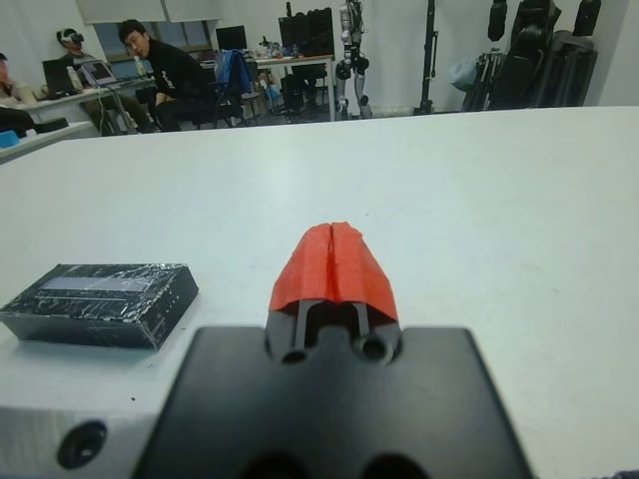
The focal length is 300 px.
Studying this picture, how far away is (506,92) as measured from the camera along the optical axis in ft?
5.462

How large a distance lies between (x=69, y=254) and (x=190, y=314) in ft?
0.601

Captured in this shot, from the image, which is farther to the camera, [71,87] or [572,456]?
[71,87]

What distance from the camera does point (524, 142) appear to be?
438mm

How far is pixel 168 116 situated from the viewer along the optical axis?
287.9cm

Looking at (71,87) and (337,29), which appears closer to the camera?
(71,87)

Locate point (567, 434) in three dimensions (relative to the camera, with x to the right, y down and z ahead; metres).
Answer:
(0.101, 0.075, 0.123)

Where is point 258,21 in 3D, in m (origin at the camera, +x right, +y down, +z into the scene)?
(-0.881, -2.942, 3.666)

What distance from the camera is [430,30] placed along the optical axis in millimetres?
2514

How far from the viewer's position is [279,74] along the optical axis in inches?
154.20

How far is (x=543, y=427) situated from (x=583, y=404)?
0.081 feet

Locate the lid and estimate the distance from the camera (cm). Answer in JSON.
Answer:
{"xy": [95, 284], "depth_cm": 20.4}

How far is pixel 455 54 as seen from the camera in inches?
113.78

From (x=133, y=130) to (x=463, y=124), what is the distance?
12.629ft

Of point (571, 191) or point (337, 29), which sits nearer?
point (571, 191)

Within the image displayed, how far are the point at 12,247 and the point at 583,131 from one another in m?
0.779

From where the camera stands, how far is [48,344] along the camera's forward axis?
0.194 m

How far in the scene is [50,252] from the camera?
0.296 m
